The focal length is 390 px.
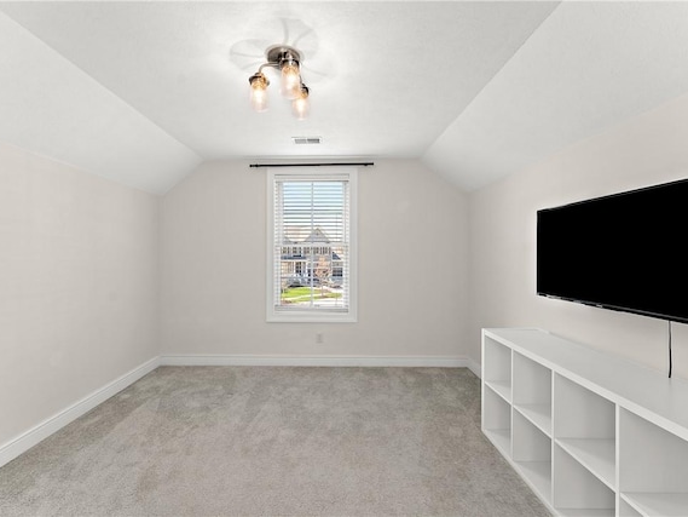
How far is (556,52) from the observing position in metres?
2.04

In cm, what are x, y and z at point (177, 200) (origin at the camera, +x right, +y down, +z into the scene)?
(-203, -71, 463)

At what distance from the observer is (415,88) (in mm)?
2690

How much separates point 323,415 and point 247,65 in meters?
2.67

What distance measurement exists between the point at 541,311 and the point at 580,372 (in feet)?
4.00

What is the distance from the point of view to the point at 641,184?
2.13m

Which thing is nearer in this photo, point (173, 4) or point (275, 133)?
point (173, 4)

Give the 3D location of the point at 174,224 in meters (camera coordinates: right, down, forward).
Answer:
(-2.06, -0.41, 4.63)

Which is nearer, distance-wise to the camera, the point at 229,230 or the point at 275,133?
the point at 275,133

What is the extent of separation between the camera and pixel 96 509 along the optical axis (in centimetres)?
200

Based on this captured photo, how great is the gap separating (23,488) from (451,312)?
407 centimetres

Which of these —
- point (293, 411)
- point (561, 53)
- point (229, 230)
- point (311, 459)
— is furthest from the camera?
point (229, 230)

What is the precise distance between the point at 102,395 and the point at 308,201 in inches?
116

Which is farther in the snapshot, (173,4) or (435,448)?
(435,448)

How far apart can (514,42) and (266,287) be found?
3485 mm

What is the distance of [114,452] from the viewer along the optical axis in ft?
8.43

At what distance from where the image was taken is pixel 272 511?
2.02 m

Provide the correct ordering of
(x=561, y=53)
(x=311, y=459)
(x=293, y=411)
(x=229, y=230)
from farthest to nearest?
(x=229, y=230), (x=293, y=411), (x=311, y=459), (x=561, y=53)

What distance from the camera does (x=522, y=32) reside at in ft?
6.56

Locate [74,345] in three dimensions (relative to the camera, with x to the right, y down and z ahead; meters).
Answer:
(-2.25, 0.73, 3.14)

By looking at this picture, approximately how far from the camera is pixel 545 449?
8.05 feet

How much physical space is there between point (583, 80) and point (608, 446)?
6.22 ft

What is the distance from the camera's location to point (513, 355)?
2.49 m
